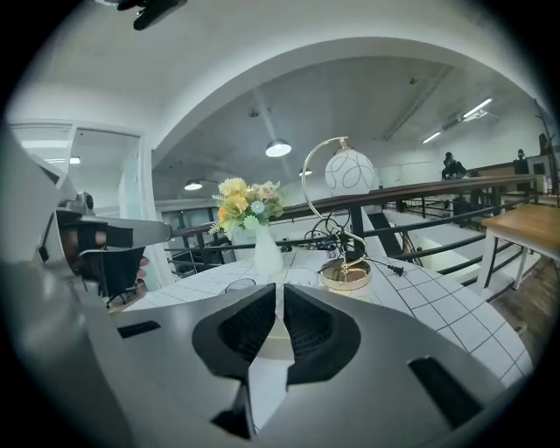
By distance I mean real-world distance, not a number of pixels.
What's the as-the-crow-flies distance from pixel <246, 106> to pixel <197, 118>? ~139.8 cm
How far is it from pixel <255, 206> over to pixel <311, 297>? ~30.1 cm
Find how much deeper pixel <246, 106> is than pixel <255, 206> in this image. ~158.6 cm
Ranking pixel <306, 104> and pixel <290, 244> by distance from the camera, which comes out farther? Pixel <306, 104>
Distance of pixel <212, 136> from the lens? ~249.3 cm
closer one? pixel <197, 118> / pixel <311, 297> Pixel <311, 297>
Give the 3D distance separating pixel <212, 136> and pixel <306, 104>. ~213.4 cm
